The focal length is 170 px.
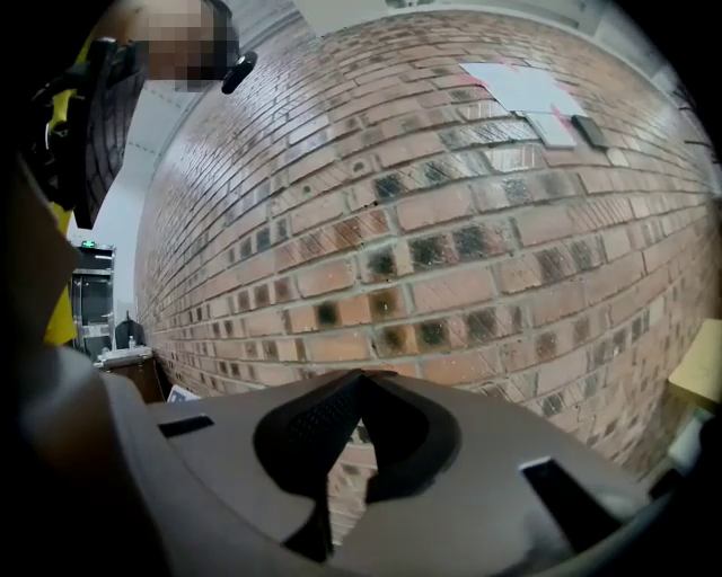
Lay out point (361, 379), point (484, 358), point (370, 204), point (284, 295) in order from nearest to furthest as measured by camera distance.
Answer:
point (361, 379) → point (484, 358) → point (370, 204) → point (284, 295)

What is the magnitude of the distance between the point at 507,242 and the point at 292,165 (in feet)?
1.428

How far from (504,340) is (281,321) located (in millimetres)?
384

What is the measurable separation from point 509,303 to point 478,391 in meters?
0.139

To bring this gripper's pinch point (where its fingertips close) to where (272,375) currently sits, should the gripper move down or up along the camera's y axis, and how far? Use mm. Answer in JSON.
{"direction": "down", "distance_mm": 146}

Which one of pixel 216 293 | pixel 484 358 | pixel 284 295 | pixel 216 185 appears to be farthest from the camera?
pixel 216 185

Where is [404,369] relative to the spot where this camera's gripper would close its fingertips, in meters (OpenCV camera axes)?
(0.072, 0.074, 0.135)

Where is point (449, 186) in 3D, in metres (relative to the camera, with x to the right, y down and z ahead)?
(0.134, -0.153, 0.222)

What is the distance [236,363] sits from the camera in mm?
374

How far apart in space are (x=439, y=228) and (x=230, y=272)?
47.9 cm

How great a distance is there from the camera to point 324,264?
0.938ft

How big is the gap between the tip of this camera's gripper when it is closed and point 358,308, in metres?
0.161

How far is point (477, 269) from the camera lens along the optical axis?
0.212 meters

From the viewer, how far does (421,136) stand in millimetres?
233

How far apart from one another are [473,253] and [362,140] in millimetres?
284

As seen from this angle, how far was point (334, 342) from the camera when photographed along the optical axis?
279mm

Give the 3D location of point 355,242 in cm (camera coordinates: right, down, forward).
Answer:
(-0.9, -7.0, 26.9)

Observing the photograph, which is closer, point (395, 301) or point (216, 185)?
point (395, 301)

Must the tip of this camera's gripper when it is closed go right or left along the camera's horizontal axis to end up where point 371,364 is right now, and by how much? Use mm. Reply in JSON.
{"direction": "right", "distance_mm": 23}

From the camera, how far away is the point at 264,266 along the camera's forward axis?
333 millimetres

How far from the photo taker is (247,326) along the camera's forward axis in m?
0.353

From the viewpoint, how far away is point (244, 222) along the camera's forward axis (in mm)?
364

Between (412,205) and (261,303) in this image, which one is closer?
(412,205)

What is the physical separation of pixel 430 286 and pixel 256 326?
0.361m

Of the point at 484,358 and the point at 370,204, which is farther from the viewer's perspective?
the point at 370,204

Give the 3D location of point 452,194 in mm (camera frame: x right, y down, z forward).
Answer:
(137, -139, 221)

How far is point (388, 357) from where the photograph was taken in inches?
9.85
